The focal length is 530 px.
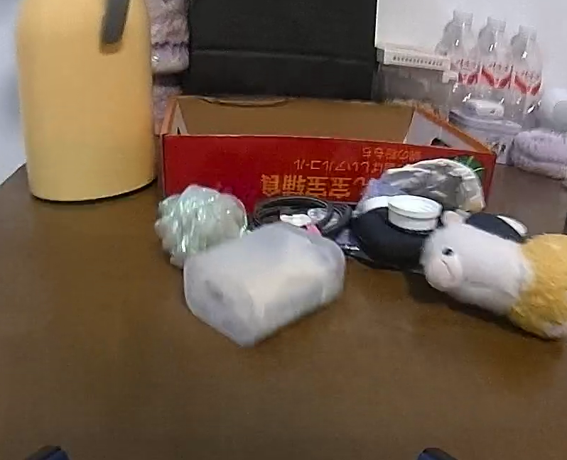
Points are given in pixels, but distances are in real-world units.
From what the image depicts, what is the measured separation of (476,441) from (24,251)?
1.189 ft

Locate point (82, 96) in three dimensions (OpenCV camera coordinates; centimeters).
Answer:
(-18.2, -13.0, 45.7)

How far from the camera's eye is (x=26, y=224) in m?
0.448

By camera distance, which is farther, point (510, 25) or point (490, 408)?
point (510, 25)

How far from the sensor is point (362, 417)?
254 mm

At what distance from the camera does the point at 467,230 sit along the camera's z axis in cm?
35.6

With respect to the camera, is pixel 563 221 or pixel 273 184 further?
pixel 563 221

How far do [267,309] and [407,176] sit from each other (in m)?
0.228

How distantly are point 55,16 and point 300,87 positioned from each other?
1.256 ft

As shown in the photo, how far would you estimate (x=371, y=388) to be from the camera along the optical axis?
275 mm

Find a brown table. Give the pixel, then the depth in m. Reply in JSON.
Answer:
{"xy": [101, 383], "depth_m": 0.263}

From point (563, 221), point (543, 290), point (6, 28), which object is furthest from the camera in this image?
point (6, 28)

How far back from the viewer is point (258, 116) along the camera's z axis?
679 millimetres

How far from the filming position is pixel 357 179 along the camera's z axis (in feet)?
1.623

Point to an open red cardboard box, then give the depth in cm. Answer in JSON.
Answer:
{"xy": [315, 163], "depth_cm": 48.1}

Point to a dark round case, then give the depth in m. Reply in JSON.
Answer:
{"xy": [393, 234], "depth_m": 0.396}

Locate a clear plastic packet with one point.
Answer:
(265, 284)

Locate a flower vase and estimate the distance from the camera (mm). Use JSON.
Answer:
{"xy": [169, 21], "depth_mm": 682}

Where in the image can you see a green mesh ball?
(197, 223)

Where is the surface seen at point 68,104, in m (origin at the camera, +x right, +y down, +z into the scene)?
(-0.196, -0.124, 0.457)

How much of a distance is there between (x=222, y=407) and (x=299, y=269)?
4.00 inches

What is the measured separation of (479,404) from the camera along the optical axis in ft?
0.877

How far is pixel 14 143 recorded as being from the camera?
82.8cm
